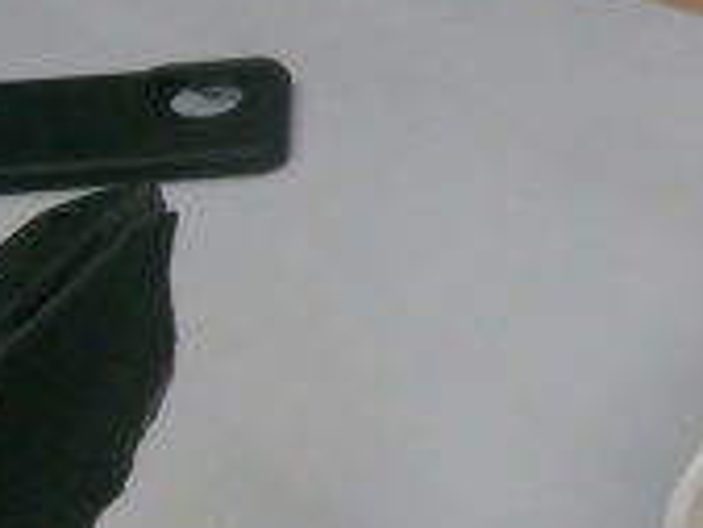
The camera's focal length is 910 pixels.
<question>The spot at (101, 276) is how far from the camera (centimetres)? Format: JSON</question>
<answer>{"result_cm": 8.3}</answer>
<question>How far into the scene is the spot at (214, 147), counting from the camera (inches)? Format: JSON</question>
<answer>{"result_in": 14.0}</answer>
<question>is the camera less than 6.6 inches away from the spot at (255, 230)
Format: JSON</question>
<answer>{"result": false}</answer>
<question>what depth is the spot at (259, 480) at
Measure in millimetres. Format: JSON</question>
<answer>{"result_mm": 246}</answer>
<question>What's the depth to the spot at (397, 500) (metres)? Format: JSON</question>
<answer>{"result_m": 0.236}</answer>
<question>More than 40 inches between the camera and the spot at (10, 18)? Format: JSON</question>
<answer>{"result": false}</answer>
